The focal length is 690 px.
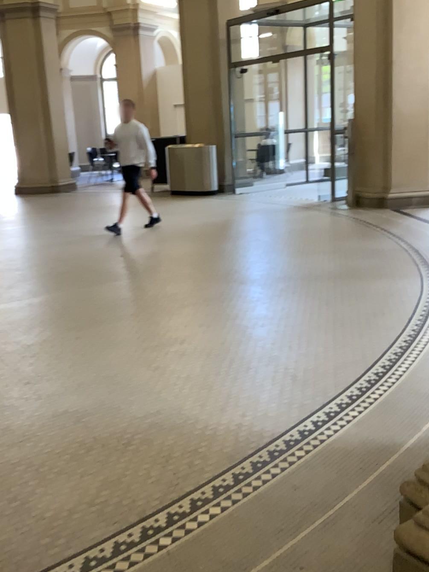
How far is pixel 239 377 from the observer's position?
3.95 meters

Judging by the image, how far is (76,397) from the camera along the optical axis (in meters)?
3.79

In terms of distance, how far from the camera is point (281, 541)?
2.41m

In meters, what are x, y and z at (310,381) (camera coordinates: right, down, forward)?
(0.53, 0.53, 3.83)

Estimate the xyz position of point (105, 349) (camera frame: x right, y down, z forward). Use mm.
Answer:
(-728, 421, 4544)

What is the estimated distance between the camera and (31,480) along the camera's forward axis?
2.89m

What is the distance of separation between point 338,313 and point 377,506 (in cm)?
241

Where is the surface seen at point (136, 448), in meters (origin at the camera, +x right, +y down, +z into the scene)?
(-0.36, 0.75, 3.15)

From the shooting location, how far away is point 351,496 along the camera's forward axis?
2680mm

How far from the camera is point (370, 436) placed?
3161 mm

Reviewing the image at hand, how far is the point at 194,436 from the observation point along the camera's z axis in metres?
3.26

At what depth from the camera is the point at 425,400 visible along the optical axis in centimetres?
350

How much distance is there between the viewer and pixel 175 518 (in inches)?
101
